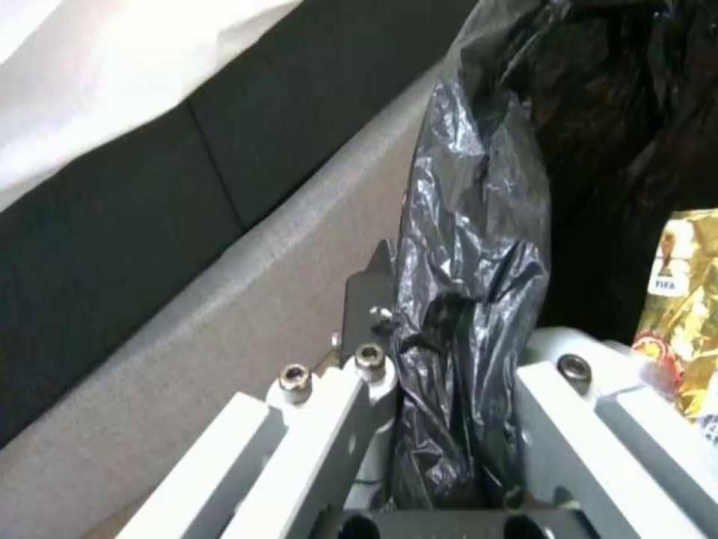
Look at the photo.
**Question:** Point column 319, row 168 vs point column 148, row 54, which is nearer the lens?
**Answer:** point column 148, row 54

**Question:** the depth at point column 263, row 320?
**Answer:** around 33.7 centimeters

**Question:** What depth would a depth sensor at the camera report for point column 123, row 213?
**Answer:** around 26.7 centimeters

**Question:** How far from point column 299, row 293 is point column 215, row 314?
**Answer:** around 7.8 centimeters

**Question:** Guess how far point column 299, row 293 is from the lens.
**Answer:** around 34.9 centimeters

**Question:** Of point column 164, row 59 and point column 215, row 314, which one is farther from the camera?
**Answer:** point column 215, row 314

